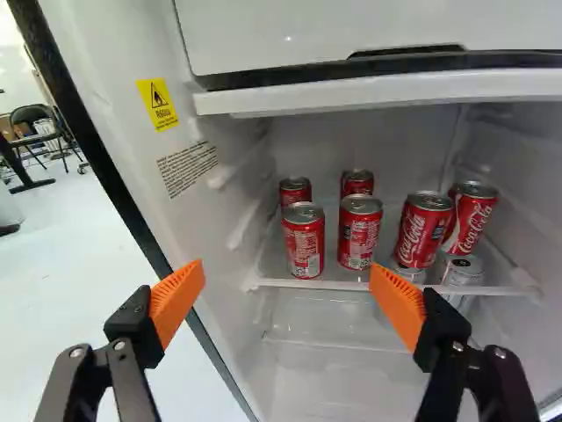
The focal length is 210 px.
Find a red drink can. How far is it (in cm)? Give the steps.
Position in the image: (295, 189)
Edge pixels: (279, 193), (311, 190)
Span in the image = √((311 - 279)² + (193 - 190)²) = 32 px
True span ≈ 5.3 cm
Depth = focal length × true span / span in the image = 210 × 5.3 / 32 = 34.8 cm
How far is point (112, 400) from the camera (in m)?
0.505
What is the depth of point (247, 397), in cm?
36.6
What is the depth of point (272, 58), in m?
0.159
